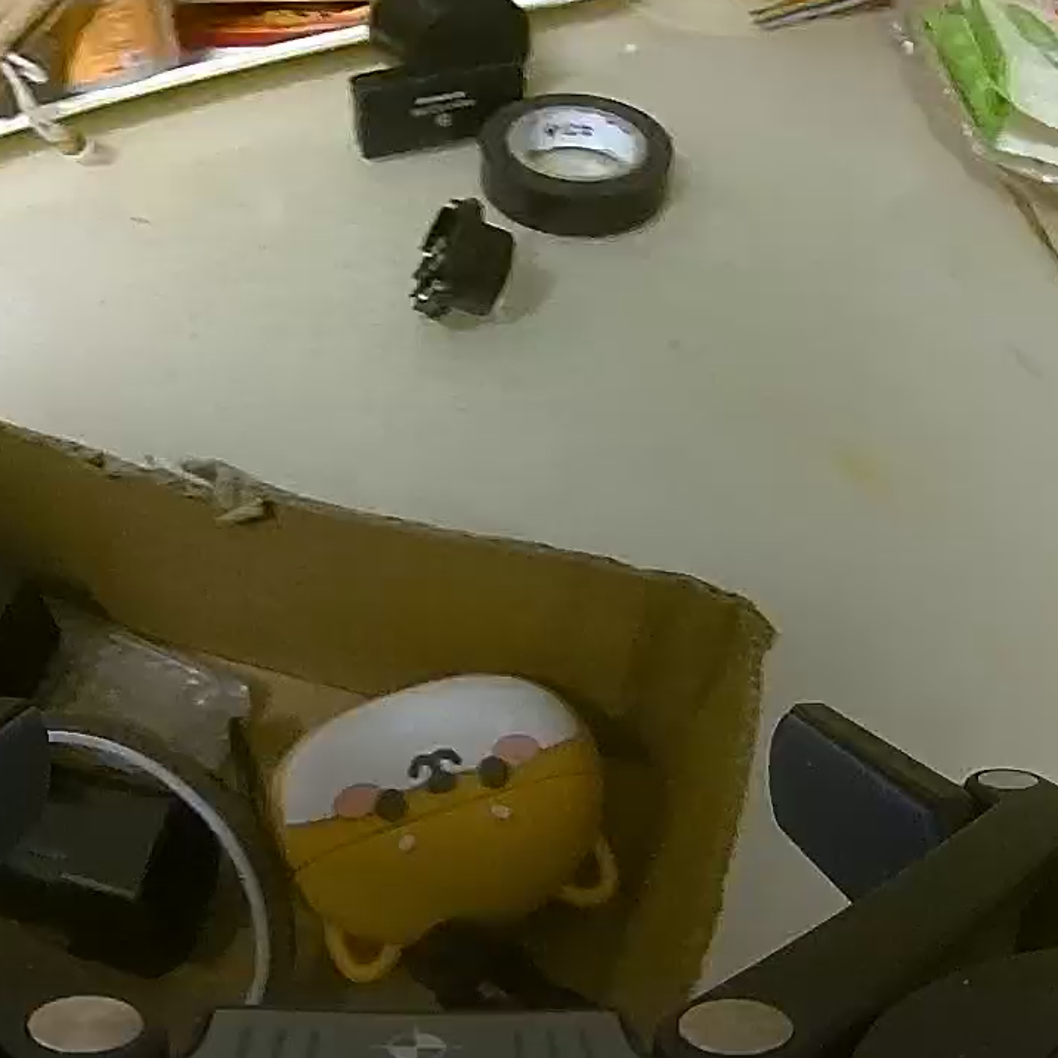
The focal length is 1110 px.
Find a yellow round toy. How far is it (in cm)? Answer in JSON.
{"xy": [444, 813], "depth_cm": 20.3}
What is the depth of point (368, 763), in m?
0.211
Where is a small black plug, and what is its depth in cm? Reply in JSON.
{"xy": [463, 277], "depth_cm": 34.5}
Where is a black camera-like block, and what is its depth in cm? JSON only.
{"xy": [444, 55], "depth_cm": 41.8}
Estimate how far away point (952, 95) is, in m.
0.425
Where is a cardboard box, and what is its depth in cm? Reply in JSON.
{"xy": [429, 587], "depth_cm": 22.5}
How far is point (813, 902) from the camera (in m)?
0.234
